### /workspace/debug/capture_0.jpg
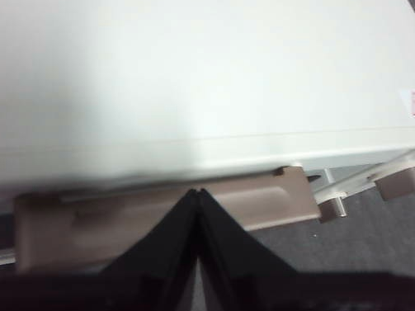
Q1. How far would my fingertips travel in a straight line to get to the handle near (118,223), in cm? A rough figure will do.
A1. 4 centimetres

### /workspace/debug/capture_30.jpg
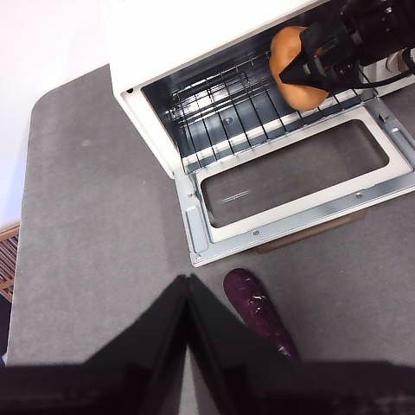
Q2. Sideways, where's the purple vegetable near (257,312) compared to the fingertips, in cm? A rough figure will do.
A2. 7 centimetres to the right

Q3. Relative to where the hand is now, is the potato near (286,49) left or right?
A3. right

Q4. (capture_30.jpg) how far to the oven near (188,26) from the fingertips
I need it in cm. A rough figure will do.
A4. 40 centimetres

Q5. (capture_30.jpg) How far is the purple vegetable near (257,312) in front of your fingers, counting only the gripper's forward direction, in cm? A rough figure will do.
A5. 25 centimetres

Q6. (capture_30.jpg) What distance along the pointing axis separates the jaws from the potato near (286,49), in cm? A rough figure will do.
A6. 37 centimetres

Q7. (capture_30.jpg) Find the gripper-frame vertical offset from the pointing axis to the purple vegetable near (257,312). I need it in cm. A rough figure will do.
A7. 18 centimetres down

